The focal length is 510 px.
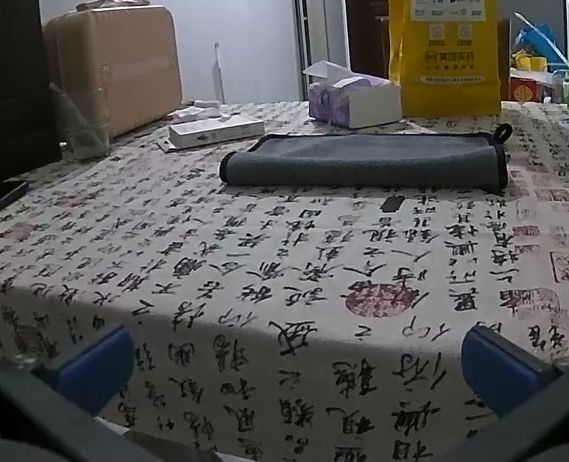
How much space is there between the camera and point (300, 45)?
3.861 m

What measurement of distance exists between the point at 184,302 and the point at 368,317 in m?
0.115

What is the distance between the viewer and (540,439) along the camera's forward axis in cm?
6.4

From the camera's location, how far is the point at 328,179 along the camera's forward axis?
0.490m

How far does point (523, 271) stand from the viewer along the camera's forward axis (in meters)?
0.299

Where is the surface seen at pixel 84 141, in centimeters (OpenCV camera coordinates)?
(-30.7, -13.5, 72.6)

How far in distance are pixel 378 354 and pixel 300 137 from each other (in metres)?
0.452

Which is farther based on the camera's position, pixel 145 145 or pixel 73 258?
pixel 145 145

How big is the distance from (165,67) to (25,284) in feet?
2.292

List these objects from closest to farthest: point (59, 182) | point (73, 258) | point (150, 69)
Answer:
point (73, 258), point (59, 182), point (150, 69)

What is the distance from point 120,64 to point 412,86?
49.1cm

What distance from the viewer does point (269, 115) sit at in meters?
0.898

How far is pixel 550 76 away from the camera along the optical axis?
1989mm

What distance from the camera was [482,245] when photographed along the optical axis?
34.4 cm

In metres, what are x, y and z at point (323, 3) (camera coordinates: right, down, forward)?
(0.344, -2.054, 4.234)

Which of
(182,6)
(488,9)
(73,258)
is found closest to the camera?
(73,258)

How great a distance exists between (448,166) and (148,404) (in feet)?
1.079

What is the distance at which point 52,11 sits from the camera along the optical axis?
10.822 feet

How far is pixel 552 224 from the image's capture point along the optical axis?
361 millimetres

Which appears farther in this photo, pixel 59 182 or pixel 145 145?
pixel 145 145

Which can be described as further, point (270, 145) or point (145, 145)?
point (145, 145)

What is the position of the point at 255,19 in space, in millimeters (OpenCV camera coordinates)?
(-191, -1344, 3025)

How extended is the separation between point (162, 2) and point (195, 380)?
3262 millimetres
